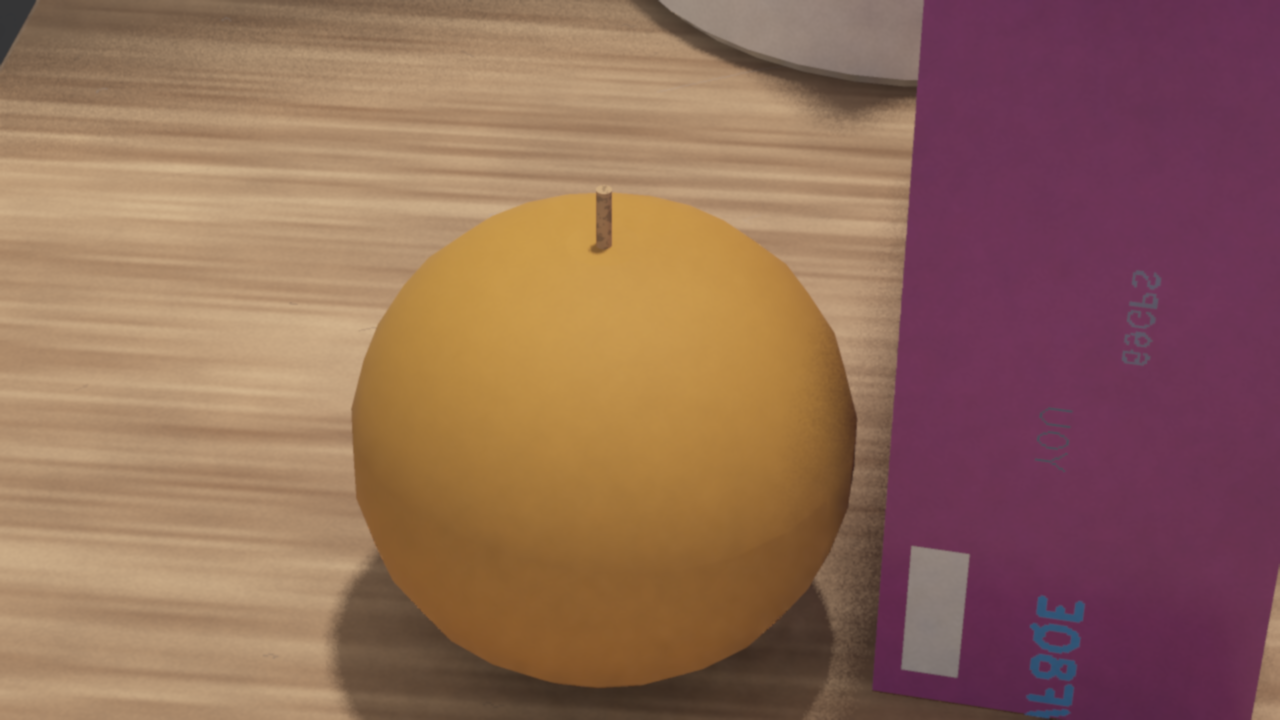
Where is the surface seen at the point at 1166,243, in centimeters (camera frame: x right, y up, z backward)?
(7.6, 1.7, -40.9)

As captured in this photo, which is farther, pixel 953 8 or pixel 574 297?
pixel 574 297

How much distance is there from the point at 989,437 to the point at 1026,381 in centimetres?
1.2

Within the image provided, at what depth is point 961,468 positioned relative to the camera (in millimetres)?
440

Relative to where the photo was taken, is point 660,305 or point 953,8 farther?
point 660,305

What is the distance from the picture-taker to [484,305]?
1.432 ft

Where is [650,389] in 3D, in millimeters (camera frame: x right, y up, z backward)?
(2, -4, -426)

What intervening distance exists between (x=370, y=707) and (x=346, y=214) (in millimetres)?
150

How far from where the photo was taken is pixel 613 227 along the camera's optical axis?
447mm

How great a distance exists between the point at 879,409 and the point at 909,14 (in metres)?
0.118

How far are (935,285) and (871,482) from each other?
10.1 cm

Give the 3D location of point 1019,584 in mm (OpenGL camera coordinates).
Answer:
(60, -36, -451)

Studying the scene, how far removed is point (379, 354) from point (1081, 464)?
0.365 ft

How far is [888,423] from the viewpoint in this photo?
1.744 feet

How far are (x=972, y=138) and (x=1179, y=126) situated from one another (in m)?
0.029

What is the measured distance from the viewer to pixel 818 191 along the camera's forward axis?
0.597 meters

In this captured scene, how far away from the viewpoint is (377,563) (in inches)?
19.59

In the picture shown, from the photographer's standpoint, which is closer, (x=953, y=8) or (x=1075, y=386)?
(x=953, y=8)

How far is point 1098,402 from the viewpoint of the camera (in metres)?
0.427

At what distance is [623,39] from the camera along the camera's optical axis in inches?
25.52

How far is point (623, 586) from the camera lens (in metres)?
0.430
